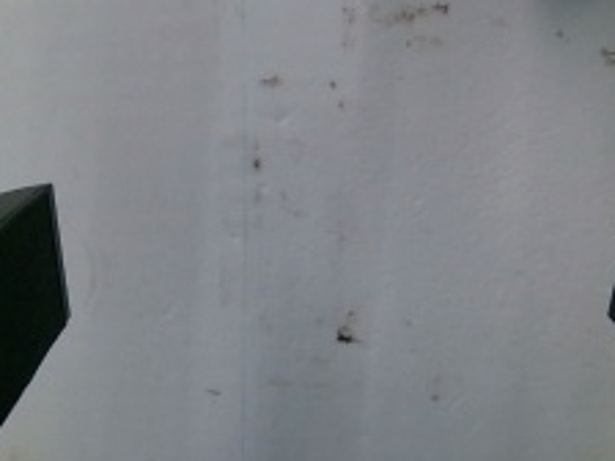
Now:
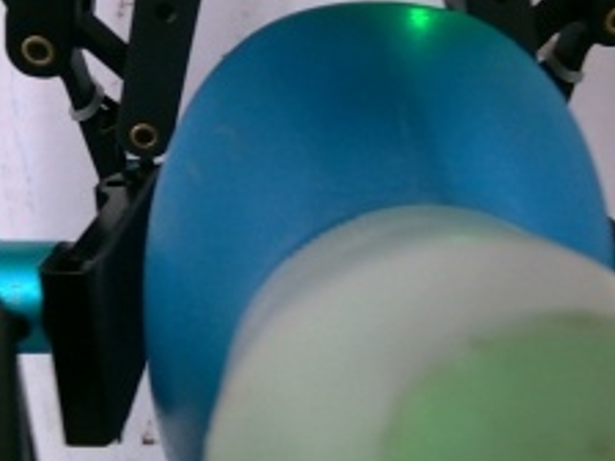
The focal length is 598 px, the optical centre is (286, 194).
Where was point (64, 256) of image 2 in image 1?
on the gripper
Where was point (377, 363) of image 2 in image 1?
out of view
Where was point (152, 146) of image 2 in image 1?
moved
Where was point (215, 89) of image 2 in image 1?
moved
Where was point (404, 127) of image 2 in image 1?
out of view
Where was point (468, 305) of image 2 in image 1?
out of view
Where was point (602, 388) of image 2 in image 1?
out of view
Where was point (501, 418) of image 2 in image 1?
out of view
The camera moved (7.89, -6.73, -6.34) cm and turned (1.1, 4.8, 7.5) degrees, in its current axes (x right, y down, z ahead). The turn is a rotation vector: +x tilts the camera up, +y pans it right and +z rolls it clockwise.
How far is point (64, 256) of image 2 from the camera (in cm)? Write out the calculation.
In image 1: it moves with the camera, so can't triangulate
Depth ≈ 9.1 cm
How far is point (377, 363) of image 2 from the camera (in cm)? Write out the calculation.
In image 1: out of view, so can't triangulate
Depth ≈ 5.7 cm
